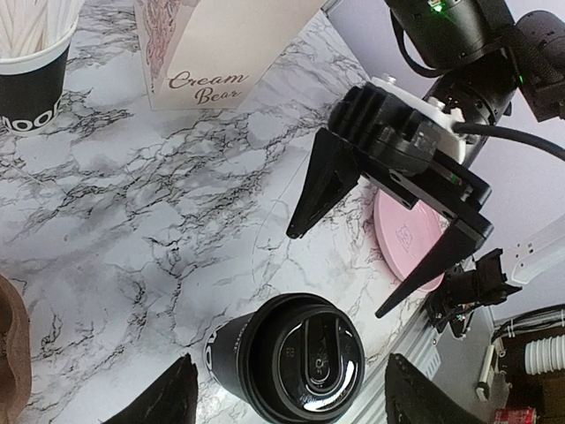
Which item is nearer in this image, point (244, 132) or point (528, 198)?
point (244, 132)

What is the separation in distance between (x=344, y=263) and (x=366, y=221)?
3.51 inches

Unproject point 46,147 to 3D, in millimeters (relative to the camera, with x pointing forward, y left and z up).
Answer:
(205, 221, 64)

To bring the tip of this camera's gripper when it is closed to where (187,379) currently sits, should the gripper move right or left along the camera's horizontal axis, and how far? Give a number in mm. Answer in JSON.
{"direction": "left", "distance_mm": 34}

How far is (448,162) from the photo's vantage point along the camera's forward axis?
0.156 meters

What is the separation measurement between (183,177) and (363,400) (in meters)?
0.334

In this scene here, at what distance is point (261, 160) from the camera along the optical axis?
0.349 meters

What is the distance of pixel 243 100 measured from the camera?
342 millimetres

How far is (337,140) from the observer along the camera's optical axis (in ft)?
0.617

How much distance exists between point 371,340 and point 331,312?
8.91 inches

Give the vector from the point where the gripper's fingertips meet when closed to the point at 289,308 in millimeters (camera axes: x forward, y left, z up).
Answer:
(74, 0, 1)

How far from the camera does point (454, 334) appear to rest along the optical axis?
0.488 meters

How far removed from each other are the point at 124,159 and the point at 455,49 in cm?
28.5

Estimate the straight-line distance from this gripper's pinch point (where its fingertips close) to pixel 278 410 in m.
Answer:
0.068

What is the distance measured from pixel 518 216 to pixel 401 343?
45.1 centimetres

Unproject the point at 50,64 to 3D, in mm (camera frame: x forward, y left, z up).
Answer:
(146, 169, 109)

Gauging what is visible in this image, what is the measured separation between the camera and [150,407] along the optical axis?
0.198ft

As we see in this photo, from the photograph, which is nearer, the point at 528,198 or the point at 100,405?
the point at 100,405

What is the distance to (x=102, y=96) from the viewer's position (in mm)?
254

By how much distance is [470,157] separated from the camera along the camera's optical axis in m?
0.173

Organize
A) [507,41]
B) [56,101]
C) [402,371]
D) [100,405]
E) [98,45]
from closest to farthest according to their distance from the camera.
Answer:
[402,371] → [507,41] → [100,405] → [56,101] → [98,45]

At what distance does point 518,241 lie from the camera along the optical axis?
57.0cm

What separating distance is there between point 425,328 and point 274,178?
0.348 m

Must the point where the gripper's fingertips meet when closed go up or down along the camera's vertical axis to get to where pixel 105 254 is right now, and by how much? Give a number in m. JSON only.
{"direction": "up", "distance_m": 0.022}

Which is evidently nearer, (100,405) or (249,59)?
(100,405)

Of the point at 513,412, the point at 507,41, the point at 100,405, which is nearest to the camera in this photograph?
the point at 507,41

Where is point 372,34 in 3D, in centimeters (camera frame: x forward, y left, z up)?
(66.4, -22.4, 48.5)
